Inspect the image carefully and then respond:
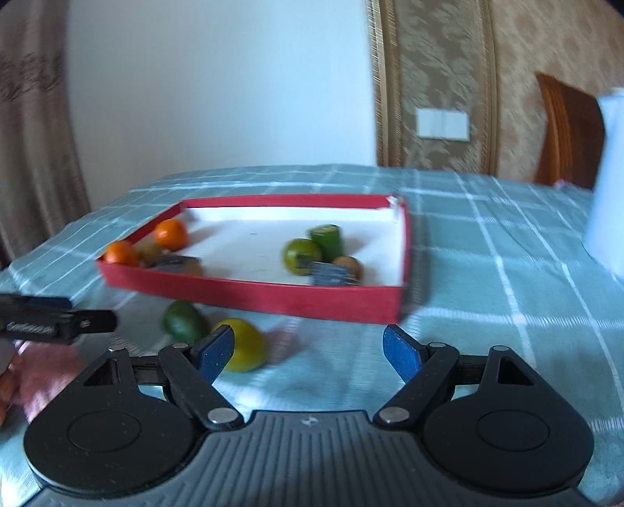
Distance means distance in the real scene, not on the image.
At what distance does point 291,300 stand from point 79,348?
0.198 metres

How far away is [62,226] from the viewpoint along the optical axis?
898mm

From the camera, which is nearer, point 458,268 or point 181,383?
point 181,383

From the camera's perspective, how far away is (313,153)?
909 millimetres

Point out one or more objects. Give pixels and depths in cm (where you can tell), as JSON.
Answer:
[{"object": "white kettle", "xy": [608, 179]}, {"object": "yellow-green tomato", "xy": [244, 344], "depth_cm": 16.3}, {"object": "red shallow box", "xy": [272, 295], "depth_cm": 20.7}, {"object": "green avocado", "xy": [183, 321], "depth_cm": 18.8}]

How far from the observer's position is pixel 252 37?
0.725 meters

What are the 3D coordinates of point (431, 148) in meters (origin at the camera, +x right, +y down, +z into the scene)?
(0.372, -0.338, 0.787)

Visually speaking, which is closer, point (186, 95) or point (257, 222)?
point (257, 222)

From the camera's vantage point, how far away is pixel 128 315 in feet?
0.759

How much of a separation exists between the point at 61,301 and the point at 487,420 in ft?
1.158

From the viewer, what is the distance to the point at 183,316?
19.1cm

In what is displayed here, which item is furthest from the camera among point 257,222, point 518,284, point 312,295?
point 257,222

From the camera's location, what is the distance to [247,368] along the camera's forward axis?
0.552 feet

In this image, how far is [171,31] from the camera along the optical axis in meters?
0.703

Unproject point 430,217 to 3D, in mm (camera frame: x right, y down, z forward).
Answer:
(164, -56, 367)

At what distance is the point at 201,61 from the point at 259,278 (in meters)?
0.904

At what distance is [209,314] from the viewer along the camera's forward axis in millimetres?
228

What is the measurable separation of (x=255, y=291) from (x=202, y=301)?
5.9 centimetres
